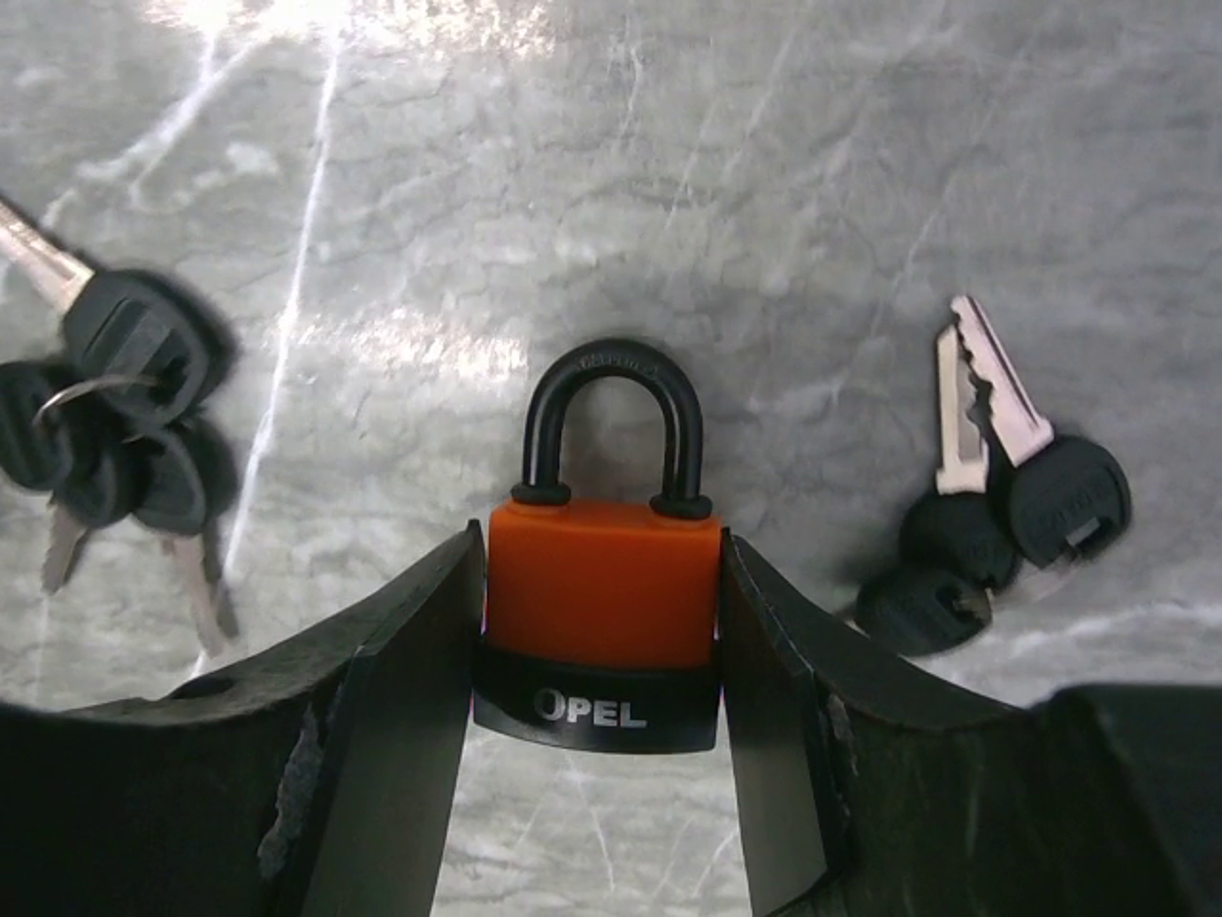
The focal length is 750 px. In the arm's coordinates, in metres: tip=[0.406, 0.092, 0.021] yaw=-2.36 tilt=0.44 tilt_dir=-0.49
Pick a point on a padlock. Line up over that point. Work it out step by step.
Padlock: pixel (596, 658)
Where the gripper would land: (598, 547)
Gap right in the picture ≈ 0.004 m
Gap up in the picture ≈ -0.006 m
Picture right, in the arm's axes = (cos(yaw), sin(yaw)) = (cos(-2.36), sin(-2.36)) = (-0.710, -0.704)
Picture up, in the arm's axes = (-sin(yaw), cos(yaw)) = (0.704, -0.710)
Move = gap right × picture right + gap up × picture up = 0.004 × (-0.710, -0.704) + (-0.006) × (0.704, -0.710) = (-0.007, 0.001) m
New position = tip + move = (0.406, 0.092) + (-0.007, 0.001) = (0.399, 0.093) m
Length of the move = √((-0.007)² + 0.001²) = 0.007 m
Lined up before moving (within 0.02 m)? 0.007 < 0.02, so yes
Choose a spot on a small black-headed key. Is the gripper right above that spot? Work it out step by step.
Small black-headed key: pixel (919, 610)
Where the gripper would land: (598, 547)
Gap right in the picture ≈ 0.062 m
Gap up in the picture ≈ -0.007 m
Picture right, in the arm's axes = (cos(yaw), sin(yaw)) = (cos(-2.36), sin(-2.36)) = (-0.710, -0.704)
Picture up, in the arm's axes = (-sin(yaw), cos(yaw)) = (0.704, -0.710)
Move = gap right × picture right + gap up × picture up = 0.062 × (-0.710, -0.704) + (-0.007) × (0.704, -0.710) = (-0.049, -0.039) m
New position = tip + move = (0.406, 0.092) + (-0.049, -0.039) = (0.357, 0.053) m
Length of the move = √((-0.049)² + (-0.039)²) = 0.063 m
Lined up (within 0.02 m)? 0.063 ≥ 0.02, so no
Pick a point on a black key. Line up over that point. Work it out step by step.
Black key: pixel (1066, 495)
Where the gripper would land: (598, 547)
Gap right in the picture ≈ 0.083 m
Gap up in the picture ≈ 0.018 m
Picture right, in the arm's axes = (cos(yaw), sin(yaw)) = (cos(-2.36), sin(-2.36)) = (-0.710, -0.704)
Picture up, in the arm's axes = (-sin(yaw), cos(yaw)) = (0.704, -0.710)
Move = gap right × picture right + gap up × picture up = 0.083 × (-0.710, -0.704) + 0.018 × (0.704, -0.710) = (-0.046, -0.071) m
New position = tip + move = (0.406, 0.092) + (-0.046, -0.071) = (0.360, 0.021) m
Length of the move = √((-0.046)² + (-0.071)²) = 0.085 m
Lined up before moving (within 0.02 m)? 0.085 ≥ 0.02, so no
